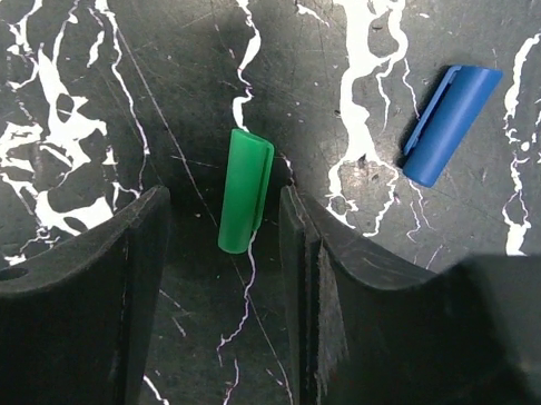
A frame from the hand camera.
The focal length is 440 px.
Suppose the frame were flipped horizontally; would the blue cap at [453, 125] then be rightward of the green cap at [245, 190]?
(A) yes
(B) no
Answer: (B)
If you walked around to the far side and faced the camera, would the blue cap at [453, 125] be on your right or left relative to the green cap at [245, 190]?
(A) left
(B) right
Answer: (A)
